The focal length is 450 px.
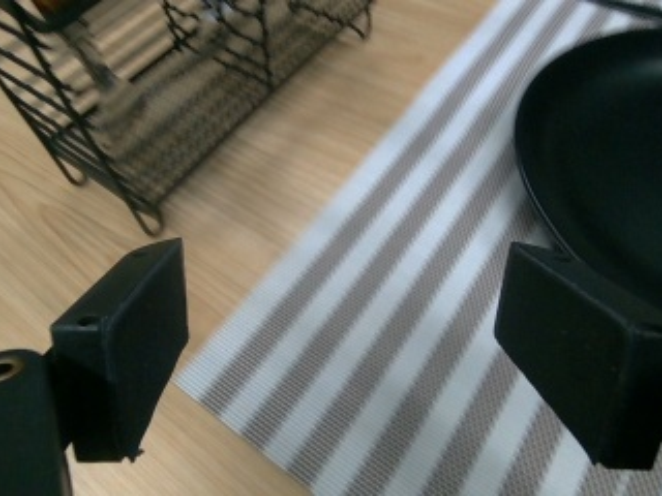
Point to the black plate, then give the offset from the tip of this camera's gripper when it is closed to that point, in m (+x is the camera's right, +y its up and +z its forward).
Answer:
(646, 156), offset (0.163, 0.054, 0.132)

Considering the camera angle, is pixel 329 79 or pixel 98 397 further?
pixel 329 79

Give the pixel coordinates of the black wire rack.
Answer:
(129,125)

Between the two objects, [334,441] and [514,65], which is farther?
[514,65]

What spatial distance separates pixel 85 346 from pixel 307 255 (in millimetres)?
163

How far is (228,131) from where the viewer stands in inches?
9.47

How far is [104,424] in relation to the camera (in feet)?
0.217

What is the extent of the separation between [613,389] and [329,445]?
12.8 centimetres

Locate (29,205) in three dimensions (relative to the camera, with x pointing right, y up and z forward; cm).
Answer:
(-16.9, 2.4, 23.9)

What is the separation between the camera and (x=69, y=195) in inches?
9.58

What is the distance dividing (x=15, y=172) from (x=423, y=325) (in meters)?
0.246

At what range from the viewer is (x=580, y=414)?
78mm

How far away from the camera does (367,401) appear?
186mm

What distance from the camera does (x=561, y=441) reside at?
0.589 ft

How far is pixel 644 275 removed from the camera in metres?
0.205

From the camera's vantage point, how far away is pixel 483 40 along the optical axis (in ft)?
1.024

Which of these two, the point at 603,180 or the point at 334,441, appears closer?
the point at 334,441

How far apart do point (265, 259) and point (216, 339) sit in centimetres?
4.6

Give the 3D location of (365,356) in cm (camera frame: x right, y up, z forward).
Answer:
(1.4, -4.7, 19.6)
